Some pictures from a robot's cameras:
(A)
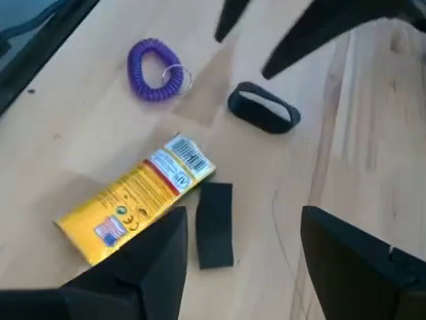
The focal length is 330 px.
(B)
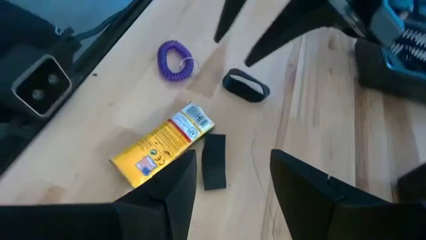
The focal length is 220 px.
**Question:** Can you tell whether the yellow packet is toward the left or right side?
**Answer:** left

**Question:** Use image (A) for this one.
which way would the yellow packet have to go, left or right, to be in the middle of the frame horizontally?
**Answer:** right

